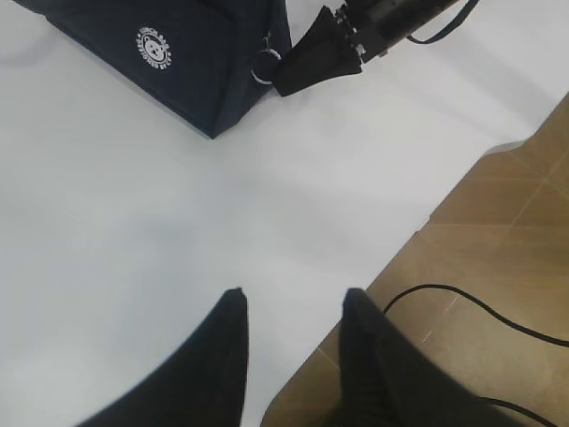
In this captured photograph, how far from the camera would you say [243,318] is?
0.107 m

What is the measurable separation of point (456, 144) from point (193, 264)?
273mm

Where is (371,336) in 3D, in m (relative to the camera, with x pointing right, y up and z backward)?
(0.017, -0.024, -0.092)

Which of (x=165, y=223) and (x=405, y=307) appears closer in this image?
(x=165, y=223)

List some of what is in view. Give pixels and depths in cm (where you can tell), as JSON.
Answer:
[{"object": "black cable", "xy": [489, 311]}, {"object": "tan floor", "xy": [510, 272], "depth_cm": 122.1}]

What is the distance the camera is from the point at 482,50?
502 mm

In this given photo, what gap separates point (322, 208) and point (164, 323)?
16.0 cm

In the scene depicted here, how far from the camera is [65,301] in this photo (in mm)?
349

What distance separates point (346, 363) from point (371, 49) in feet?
0.854

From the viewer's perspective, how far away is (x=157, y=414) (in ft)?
0.223

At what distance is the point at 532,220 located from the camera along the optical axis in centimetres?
128.9

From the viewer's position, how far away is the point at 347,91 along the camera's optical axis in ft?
1.503

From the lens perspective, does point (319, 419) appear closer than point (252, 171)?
No

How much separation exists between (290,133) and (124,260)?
18.5 centimetres

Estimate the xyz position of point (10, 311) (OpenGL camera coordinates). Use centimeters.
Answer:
(-20.0, -7.1, -34.2)

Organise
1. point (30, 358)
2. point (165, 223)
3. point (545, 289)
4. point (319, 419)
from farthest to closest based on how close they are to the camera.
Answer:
point (545, 289), point (319, 419), point (165, 223), point (30, 358)

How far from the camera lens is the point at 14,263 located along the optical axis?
35.6 centimetres

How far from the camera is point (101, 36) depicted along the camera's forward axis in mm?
372
